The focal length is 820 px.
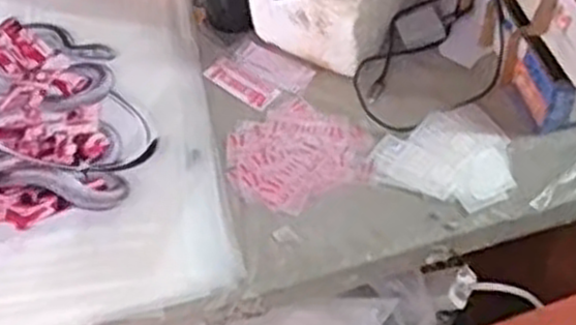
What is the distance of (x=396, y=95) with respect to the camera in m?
0.910

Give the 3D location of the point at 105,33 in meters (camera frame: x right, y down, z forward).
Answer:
(-0.228, -0.161, 1.020)

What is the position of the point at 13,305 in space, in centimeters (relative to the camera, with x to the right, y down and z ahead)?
(-25.8, 13.4, 78.6)

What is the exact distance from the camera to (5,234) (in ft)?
2.749

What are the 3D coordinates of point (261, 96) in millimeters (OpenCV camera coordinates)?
(-31, -76, 938)

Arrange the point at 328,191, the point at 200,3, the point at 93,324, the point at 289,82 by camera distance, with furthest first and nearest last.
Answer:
the point at 200,3 → the point at 289,82 → the point at 328,191 → the point at 93,324

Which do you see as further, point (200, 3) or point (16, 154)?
point (200, 3)

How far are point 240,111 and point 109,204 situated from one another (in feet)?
0.588

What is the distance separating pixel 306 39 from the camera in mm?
927

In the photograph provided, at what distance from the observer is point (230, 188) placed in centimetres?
84.5

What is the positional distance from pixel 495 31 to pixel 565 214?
0.219 meters

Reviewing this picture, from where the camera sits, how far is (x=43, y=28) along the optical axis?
1023 millimetres

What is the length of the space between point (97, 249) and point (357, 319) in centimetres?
26.9

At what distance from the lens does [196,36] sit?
100.3cm

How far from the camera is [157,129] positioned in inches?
35.81

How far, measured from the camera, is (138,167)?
88.1 centimetres

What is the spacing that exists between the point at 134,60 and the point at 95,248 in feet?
0.879

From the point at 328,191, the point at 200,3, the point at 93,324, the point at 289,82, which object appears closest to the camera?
the point at 93,324

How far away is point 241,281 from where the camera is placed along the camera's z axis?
2.560ft

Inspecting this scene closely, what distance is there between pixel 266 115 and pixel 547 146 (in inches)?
11.87

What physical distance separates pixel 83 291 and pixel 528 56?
0.500 m

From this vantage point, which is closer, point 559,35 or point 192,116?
point 559,35
